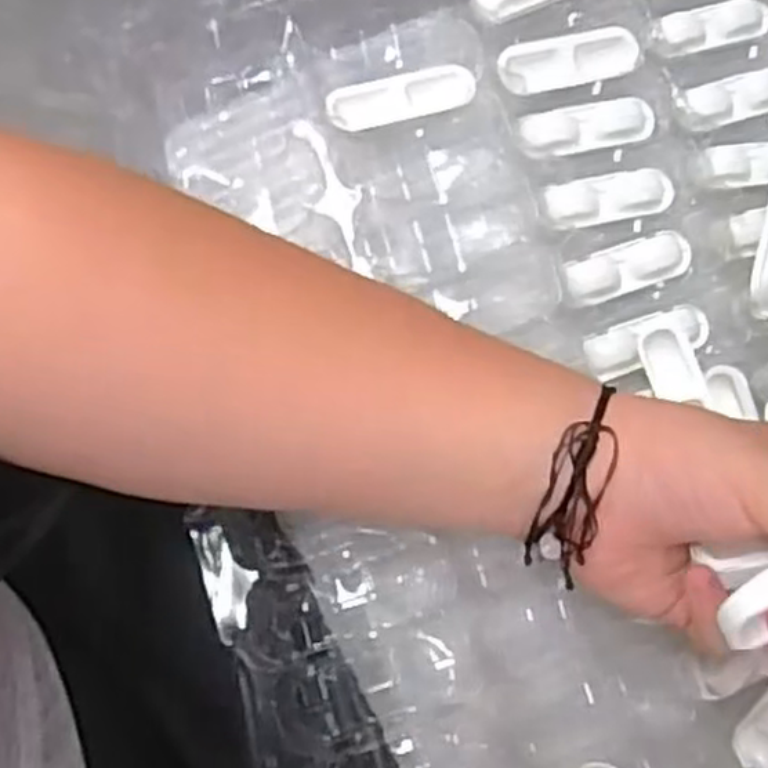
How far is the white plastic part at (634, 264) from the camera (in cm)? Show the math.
Endpoints: (563, 288), (690, 249)
Actual span ≈ 5.6 cm
Span in pixels = √((690 − 563)² + (288 − 249)²) = 133 px
Focal length ≈ 980 px
Depth = focal length × actual span / span in pixels = 980 × 5.6 / 133 = 41.3 cm
